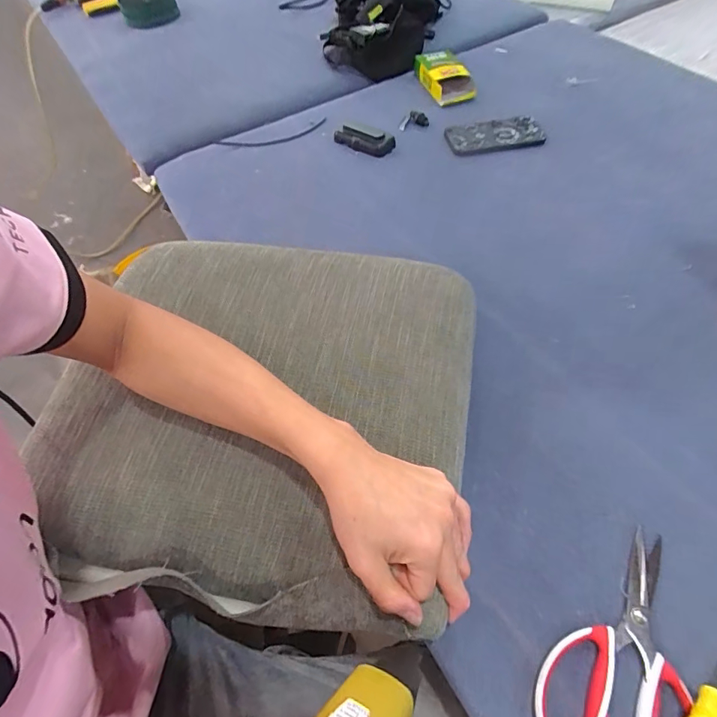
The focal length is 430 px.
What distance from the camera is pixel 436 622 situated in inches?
12.94

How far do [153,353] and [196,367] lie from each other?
46 mm

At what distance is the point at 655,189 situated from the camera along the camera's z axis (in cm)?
65.1

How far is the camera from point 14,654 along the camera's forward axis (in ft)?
0.828

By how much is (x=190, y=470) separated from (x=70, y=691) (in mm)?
170

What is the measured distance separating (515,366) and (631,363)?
0.127 m

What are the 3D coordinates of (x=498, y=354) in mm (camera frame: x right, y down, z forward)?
(168, -5, 512)

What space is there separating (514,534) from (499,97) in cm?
86.0

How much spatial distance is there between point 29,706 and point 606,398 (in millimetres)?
550

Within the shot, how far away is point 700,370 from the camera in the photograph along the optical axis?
469mm

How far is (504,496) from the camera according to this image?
0.418 meters

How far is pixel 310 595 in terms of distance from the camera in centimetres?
34.0

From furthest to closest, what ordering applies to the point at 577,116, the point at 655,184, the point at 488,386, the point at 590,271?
the point at 577,116, the point at 655,184, the point at 590,271, the point at 488,386

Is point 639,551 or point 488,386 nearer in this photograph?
point 639,551

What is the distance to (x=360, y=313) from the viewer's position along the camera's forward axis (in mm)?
463

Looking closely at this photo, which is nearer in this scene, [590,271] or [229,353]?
[229,353]

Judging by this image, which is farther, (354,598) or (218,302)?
(218,302)

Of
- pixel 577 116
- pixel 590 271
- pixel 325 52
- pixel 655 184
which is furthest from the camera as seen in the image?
pixel 325 52

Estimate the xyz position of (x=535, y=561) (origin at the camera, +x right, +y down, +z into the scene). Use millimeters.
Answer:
(160, 184, 387)

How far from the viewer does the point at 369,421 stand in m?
0.397

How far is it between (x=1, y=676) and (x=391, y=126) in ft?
2.908

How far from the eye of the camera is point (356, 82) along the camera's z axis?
93.7 centimetres

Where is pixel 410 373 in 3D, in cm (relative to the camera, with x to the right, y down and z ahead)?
(5.1, 1.5, 41.6)
